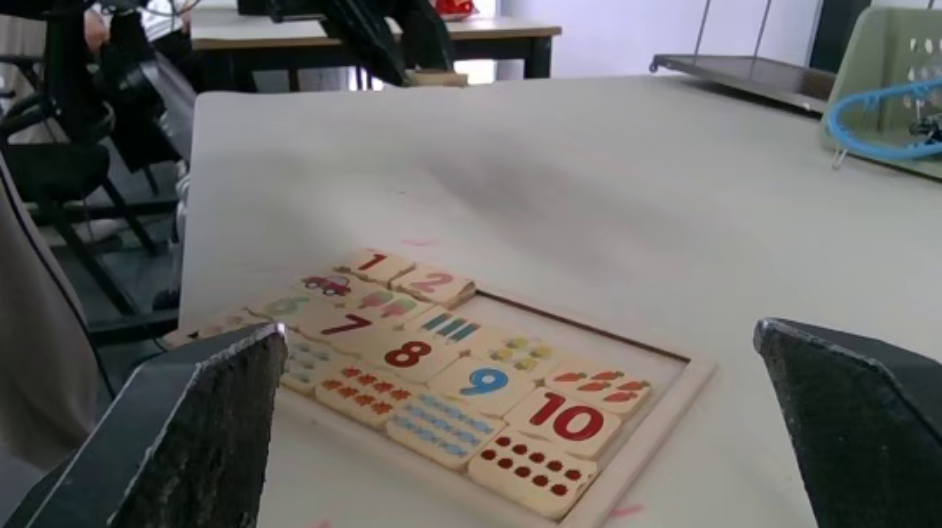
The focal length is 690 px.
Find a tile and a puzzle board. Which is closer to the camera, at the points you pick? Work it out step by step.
Tile: pixel (520, 467), depth ≈ 21.8 cm
Puzzle board: pixel (520, 389), depth ≈ 25.7 cm
Compare the depths: 21.8 < 25.7
Closer to the camera: tile
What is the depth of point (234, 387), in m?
0.082
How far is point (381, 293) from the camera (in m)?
0.328
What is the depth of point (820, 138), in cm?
57.6
